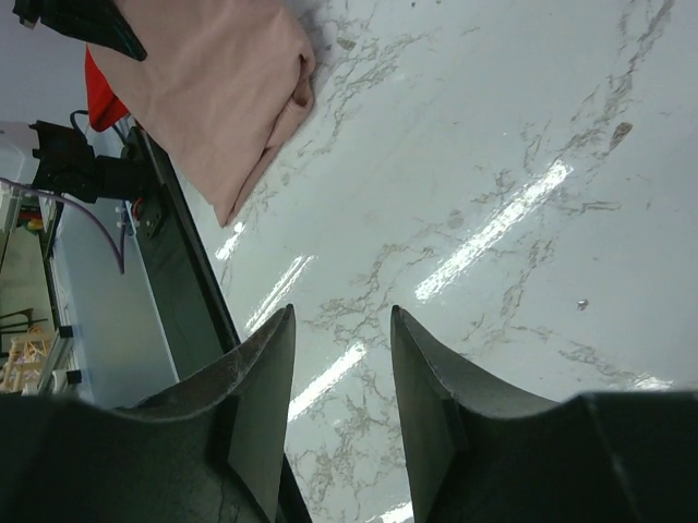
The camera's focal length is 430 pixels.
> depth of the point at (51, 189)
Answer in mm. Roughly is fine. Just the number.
552
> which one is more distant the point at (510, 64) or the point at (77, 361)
point at (77, 361)
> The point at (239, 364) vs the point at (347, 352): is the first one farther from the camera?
no
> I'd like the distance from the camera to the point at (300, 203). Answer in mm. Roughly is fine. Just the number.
409
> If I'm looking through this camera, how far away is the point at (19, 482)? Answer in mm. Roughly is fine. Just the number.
31
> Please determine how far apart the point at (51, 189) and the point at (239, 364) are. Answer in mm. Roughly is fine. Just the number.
594
